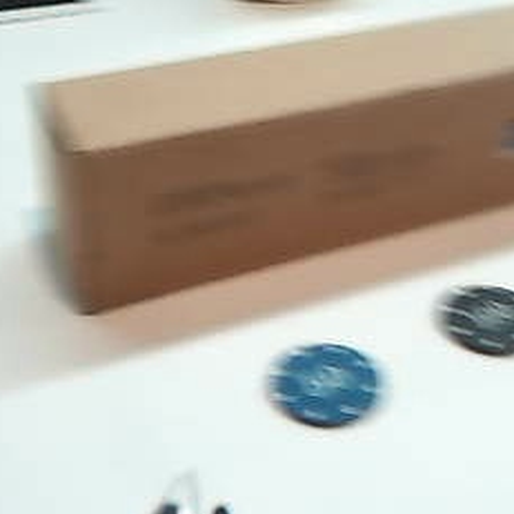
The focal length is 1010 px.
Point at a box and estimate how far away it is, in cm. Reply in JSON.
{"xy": [228, 163], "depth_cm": 36.5}
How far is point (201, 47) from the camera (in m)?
0.583
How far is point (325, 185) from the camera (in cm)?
39.0
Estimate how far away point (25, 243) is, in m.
0.408
